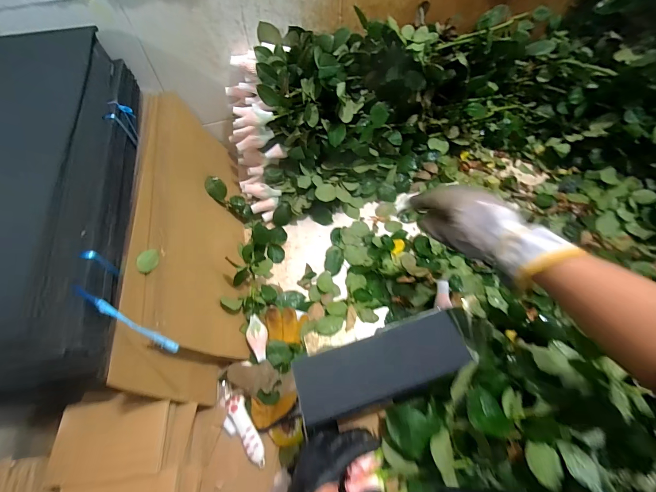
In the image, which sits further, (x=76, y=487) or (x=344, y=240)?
(x=344, y=240)

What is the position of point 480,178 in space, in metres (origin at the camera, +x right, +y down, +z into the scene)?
(0.384, -0.172, 0.774)

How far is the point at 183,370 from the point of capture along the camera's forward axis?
1.475 ft

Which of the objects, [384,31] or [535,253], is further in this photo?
[384,31]

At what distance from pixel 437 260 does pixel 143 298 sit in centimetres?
53.8

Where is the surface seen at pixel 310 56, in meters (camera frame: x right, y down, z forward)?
(-0.035, -0.366, 0.592)

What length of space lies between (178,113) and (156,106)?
1.66 inches

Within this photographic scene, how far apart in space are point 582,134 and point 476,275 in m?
0.45

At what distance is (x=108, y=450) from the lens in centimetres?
38.9

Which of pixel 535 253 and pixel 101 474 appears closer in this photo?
pixel 535 253

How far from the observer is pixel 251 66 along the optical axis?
0.63m

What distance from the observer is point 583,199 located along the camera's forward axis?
27.19 inches

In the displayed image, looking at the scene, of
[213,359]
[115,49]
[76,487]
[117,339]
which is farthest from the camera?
[115,49]

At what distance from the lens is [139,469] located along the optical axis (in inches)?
14.94

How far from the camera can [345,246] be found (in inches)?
26.82

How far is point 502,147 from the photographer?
0.81 metres

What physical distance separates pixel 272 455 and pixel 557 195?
81.6 cm

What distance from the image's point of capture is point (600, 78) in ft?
2.29

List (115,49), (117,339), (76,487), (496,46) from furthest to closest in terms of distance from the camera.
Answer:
1. (496,46)
2. (115,49)
3. (76,487)
4. (117,339)

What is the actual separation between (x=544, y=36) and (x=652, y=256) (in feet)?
2.01

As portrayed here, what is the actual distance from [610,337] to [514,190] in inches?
20.49

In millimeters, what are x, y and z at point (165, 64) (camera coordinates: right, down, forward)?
(-341, -382, 645)

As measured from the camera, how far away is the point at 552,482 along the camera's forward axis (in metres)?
0.33
